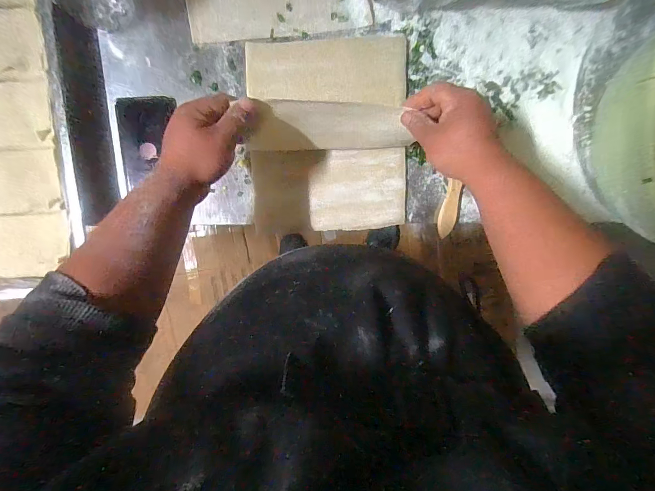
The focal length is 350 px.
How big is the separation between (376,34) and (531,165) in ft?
1.008

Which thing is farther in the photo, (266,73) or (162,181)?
(266,73)

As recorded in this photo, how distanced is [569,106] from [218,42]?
0.523 meters

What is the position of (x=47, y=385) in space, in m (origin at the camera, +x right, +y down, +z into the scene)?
(-0.201, 0.100, 0.248)

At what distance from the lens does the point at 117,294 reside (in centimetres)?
29.7

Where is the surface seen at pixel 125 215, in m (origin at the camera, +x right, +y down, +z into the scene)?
(-0.183, -0.027, 0.313)

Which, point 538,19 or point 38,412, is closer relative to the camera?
point 38,412

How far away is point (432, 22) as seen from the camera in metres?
0.508

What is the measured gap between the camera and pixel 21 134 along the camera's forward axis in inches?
18.34

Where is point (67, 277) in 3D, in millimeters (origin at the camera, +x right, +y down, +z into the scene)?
(-210, 26, 279)

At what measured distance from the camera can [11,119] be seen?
46.6cm

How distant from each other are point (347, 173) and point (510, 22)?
32.8 cm

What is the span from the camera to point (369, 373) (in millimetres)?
351

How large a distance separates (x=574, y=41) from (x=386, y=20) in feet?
0.925

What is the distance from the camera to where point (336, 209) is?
0.519 metres

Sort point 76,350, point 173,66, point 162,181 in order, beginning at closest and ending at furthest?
point 76,350 → point 162,181 → point 173,66

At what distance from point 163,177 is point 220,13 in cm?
29.7

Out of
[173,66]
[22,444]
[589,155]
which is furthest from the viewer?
[589,155]

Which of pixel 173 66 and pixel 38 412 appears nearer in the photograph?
pixel 38 412

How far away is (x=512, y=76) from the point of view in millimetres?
514

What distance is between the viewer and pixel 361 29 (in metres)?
0.500

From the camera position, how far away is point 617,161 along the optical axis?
1.602 feet

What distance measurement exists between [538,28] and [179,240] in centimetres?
58.1
